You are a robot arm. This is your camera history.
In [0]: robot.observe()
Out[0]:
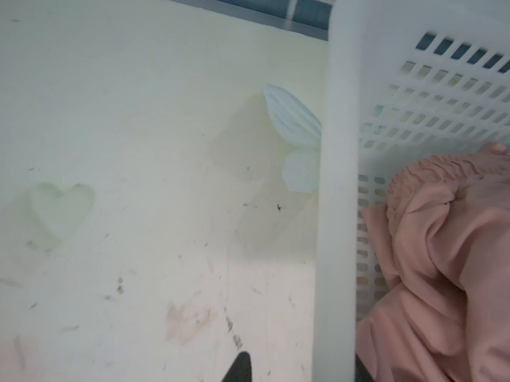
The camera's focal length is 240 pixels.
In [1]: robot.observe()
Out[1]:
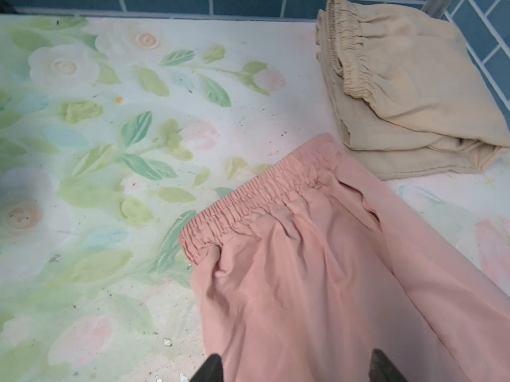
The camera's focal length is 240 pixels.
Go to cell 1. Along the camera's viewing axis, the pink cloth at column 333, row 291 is 21.5 cm out.
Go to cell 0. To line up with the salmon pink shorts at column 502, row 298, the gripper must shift right.
